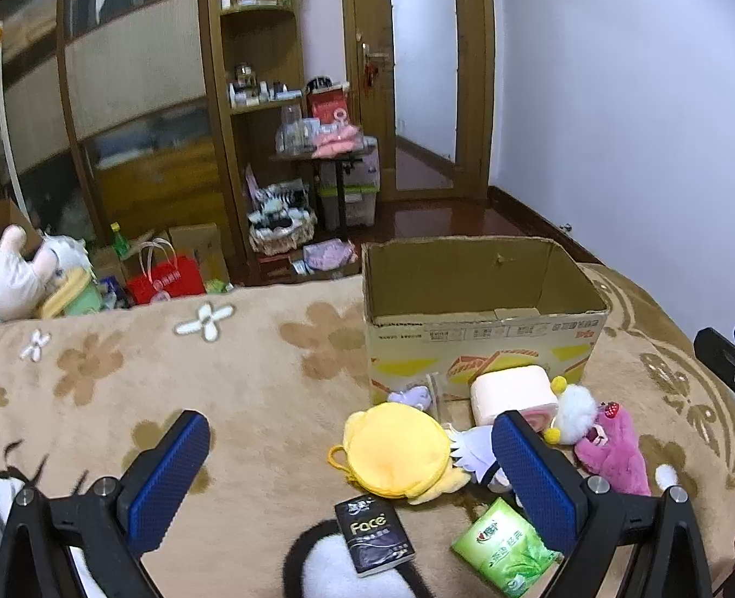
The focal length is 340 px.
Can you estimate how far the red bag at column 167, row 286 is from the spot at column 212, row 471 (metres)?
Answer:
0.805 m
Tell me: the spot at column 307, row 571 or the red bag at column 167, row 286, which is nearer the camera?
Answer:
The spot at column 307, row 571
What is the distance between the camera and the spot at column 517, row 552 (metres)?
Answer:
0.173 m
